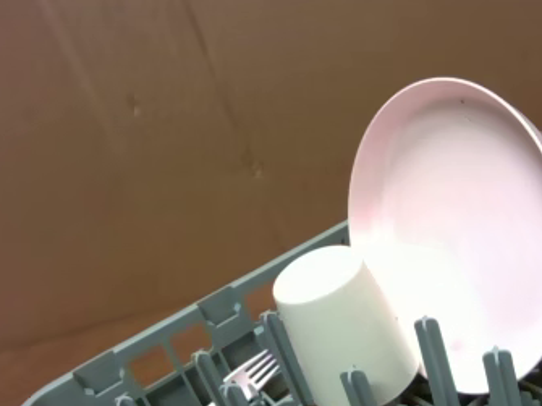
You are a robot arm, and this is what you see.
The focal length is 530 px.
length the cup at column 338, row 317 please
101 millimetres
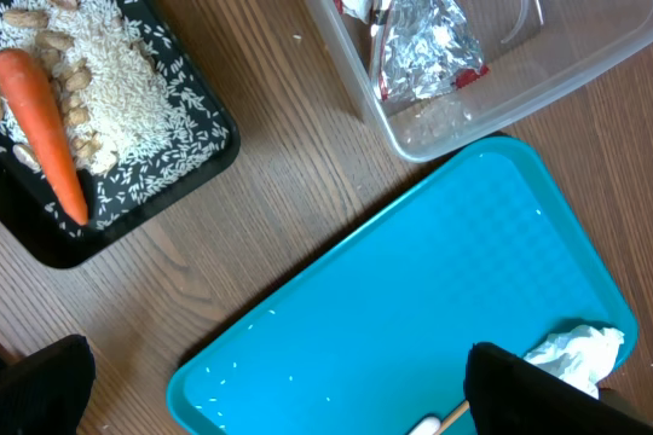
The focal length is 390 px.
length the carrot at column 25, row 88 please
119 millimetres
